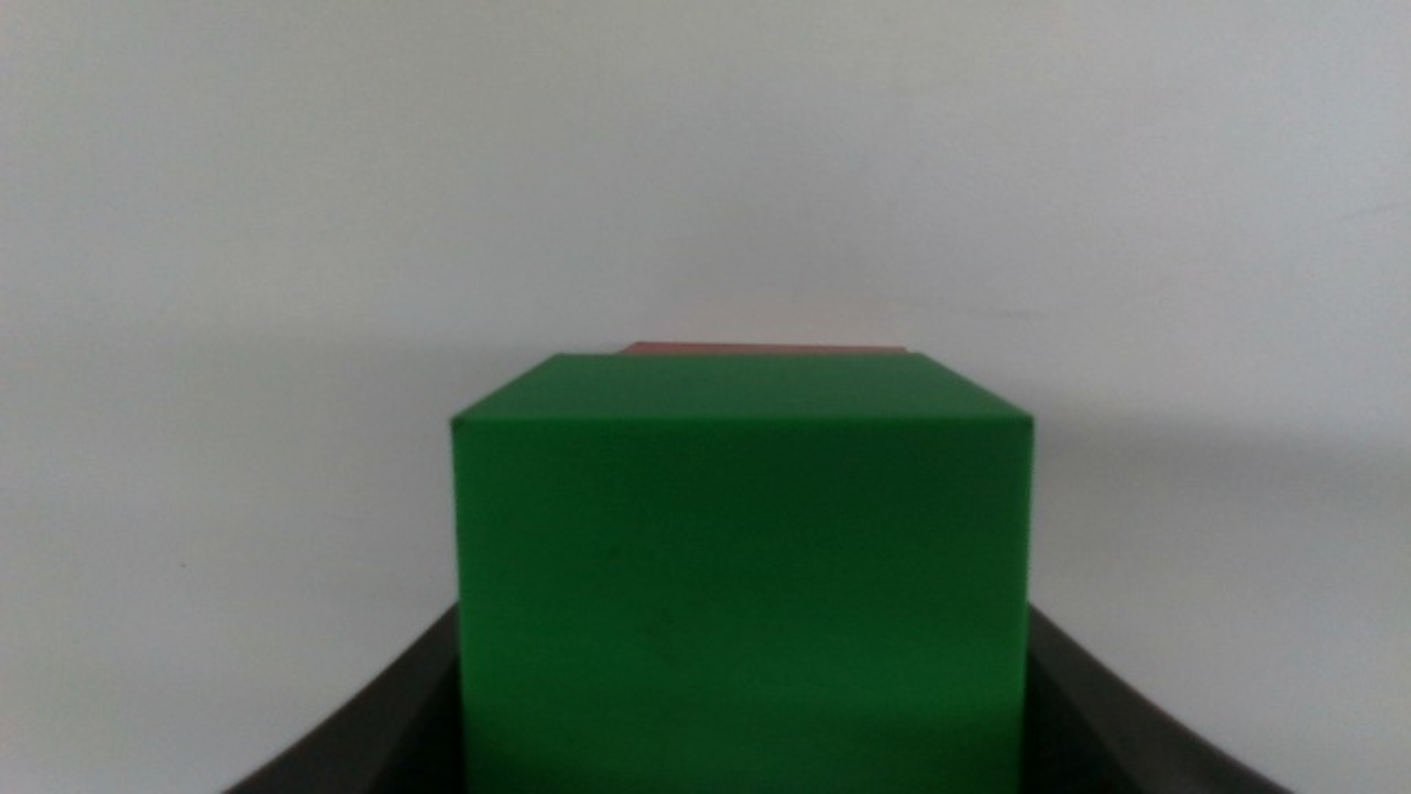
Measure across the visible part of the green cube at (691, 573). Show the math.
Real size ≈ 5.2 cm
Endpoints: (459, 573), (1026, 573)
Apparent size = 1026 − 459 = 567 px
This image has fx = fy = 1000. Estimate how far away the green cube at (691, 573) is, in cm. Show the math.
Depth = focal length × real size / apparent size = 1000 × 5.2 / 567 = 9.2 cm
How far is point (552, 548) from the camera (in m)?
0.09
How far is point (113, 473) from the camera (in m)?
0.20
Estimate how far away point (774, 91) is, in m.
0.18
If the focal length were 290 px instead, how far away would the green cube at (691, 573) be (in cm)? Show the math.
Depth = focal length × real size / apparent size = 290 × 5.2 / 567 = 2.7 cm
